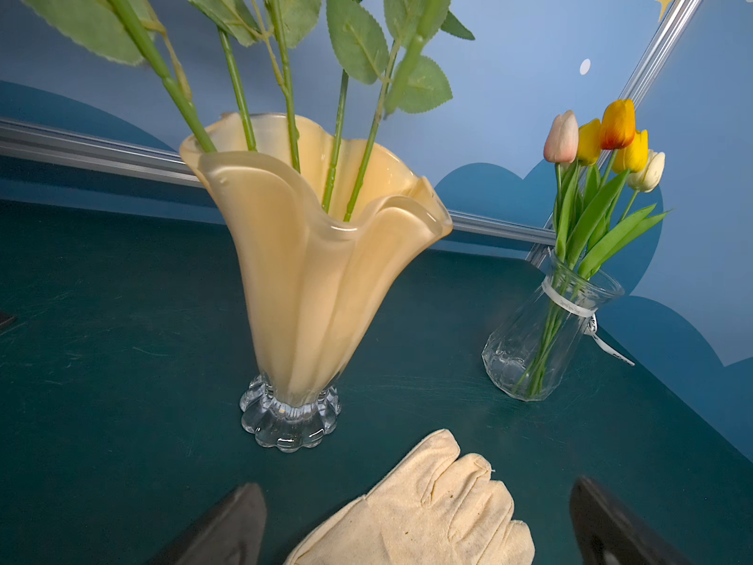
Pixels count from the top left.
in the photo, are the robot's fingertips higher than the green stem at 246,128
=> nope
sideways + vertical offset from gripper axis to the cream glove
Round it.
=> 0.01 metres right and 0.18 metres down
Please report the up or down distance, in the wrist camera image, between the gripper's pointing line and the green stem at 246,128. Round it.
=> 0.09 metres up
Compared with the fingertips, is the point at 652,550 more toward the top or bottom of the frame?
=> bottom
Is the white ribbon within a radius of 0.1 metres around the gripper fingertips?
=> nope
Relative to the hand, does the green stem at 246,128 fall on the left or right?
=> left
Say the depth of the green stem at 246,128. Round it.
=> approx. 0.18 metres
